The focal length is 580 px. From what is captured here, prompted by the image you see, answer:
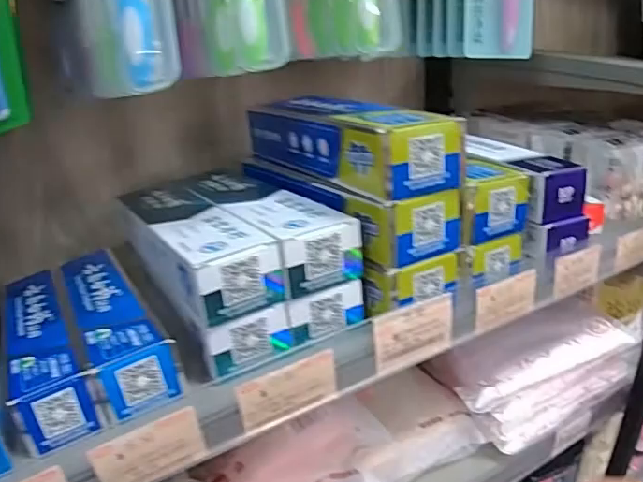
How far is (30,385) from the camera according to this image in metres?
0.256

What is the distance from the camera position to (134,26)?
24.3cm

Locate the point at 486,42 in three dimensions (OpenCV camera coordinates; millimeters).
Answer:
(131, -174, 454)

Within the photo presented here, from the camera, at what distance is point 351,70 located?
0.620 metres

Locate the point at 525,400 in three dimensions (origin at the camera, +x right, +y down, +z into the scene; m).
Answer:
(0.173, 0.131, 0.452)

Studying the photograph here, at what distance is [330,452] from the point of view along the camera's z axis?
381 millimetres

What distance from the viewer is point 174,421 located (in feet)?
0.839

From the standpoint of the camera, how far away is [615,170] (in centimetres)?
50.6

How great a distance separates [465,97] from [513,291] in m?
0.369

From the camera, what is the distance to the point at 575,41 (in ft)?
2.636

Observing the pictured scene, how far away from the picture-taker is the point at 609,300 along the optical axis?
55.8 centimetres

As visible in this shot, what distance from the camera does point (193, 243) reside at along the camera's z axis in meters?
0.298

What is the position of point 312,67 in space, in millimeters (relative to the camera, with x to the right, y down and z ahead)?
(-12, -186, 597)

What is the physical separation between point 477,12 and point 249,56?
0.240 meters
